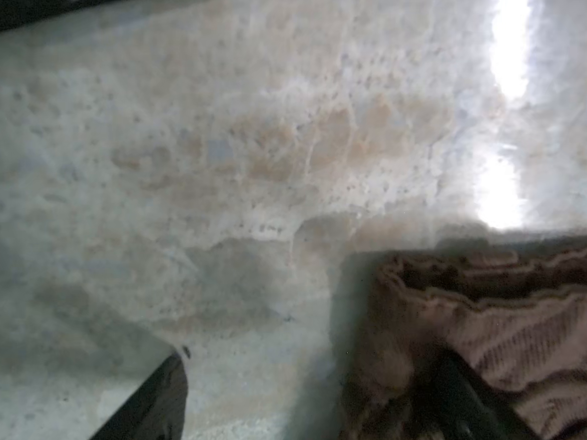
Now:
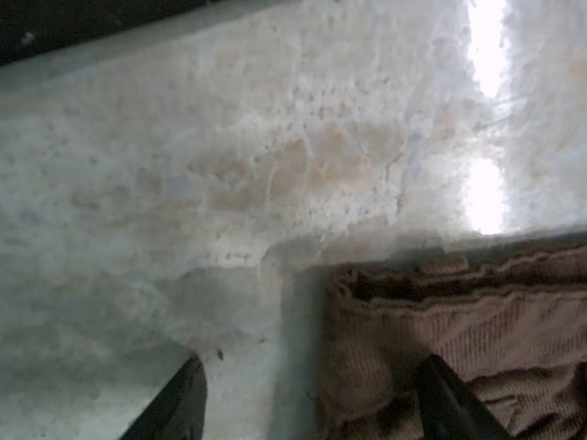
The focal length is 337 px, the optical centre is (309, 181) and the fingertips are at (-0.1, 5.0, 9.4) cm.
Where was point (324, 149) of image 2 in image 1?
[368, 121]
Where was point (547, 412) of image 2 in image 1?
[580, 417]
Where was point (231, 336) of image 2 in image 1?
[258, 312]
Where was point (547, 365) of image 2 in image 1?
out of view
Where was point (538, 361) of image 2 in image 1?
[581, 361]
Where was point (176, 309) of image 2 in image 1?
[206, 280]
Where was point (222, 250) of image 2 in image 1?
[256, 221]
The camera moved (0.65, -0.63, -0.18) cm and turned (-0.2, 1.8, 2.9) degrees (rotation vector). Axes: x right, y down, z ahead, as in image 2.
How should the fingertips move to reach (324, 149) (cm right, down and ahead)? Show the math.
Same point in image 1: (368, 121)
Lens distortion: small
With the camera's turn undone = (368, 121) rotated by (0.2, -1.8, -2.9) degrees = (354, 117)
Shift in y = 117 - 149 = -32 px
Pixels from centre = 117 - 181 = -64 px
Depth = (focal length * move down - pixels from centre * move ahead) / shift = (337 * (-0.63) - (-64) * (-0.18)) / (-32) = (-212.31 - 11.52) / (-32) = -223.83 / (-32) = 7.0 cm
Right of the camera = (x - centre x) * depth / focal length = (324 - 309) * 7.0 / 337 = 0.3 cm
Down from the camera = (y - centre y) * depth / focal length = (149 - 181) * 7.0 / 337 = -0.7 cm
Offset = (right, down, depth) - fingertips = (0.3, -0.7, 7.0) - (-0.1, 5.0, 9.4) = (0.4, -5.7, -2.4) cm
Would closing now pinch that exact spot? no
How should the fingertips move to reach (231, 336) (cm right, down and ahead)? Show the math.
Same point in image 1: (258, 312)
Lens distortion: small
With the camera's turn undone = (258, 312) rotated by (0.2, -1.8, -2.9) degrees = (254, 314)
Shift in x = 254 - 231 = 23 px
Pixels from centre = 254 - 309 = -55 px
Depth = (focal length * move right - pixels from centre * move ahead) / shift = (337 * 0.65 - (-55) * (-0.18)) / 23 = (219.05 - 9.9) / 23 = 209.15 / 23 = 9.1 cm
Right of the camera ≈ -2.1 cm
Down from the camera ≈ 3.9 cm
Offset = (right, down, depth) - fingertips = (-2.1, 3.9, 9.1) - (-0.1, 5.0, 9.4) = (-2.0, -1.1, -0.3) cm
Would closing now pinch that exact spot? maybe
